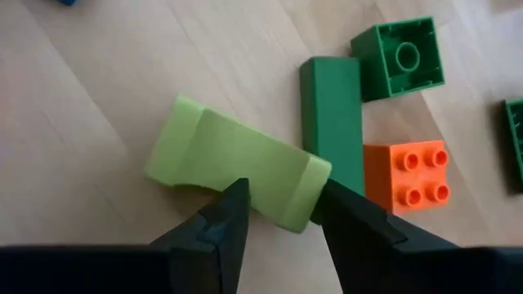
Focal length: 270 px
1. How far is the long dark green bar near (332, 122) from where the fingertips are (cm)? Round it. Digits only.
4
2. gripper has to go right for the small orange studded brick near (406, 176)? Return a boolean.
true
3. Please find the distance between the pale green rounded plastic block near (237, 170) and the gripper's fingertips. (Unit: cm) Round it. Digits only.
2
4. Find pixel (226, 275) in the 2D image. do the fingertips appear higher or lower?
higher
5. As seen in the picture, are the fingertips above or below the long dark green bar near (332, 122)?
below
